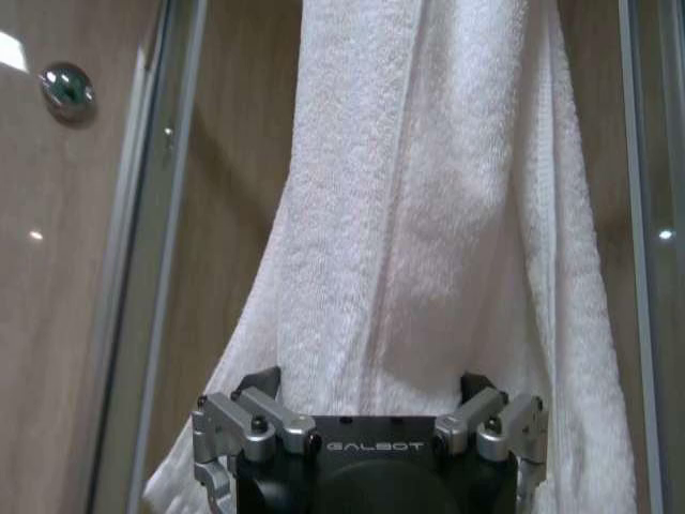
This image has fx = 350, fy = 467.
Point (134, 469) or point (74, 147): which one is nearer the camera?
That would be point (134, 469).
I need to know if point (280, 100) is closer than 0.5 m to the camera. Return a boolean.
false
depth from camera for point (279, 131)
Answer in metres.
Depth: 1.021 m.
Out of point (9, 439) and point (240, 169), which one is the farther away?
It would be point (240, 169).
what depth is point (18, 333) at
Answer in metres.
Somewhere near 0.659 m.
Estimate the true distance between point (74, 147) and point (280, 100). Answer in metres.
Roughly 0.517 m in a straight line.
